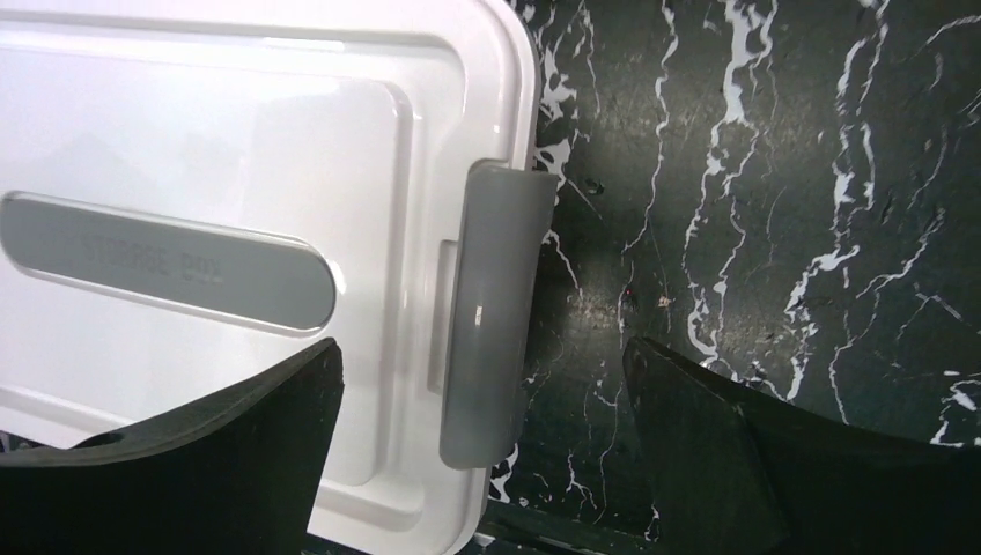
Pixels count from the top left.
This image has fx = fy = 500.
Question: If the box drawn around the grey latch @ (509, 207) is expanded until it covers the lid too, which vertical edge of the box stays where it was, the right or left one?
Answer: right

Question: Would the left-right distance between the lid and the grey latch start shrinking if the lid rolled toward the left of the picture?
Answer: no

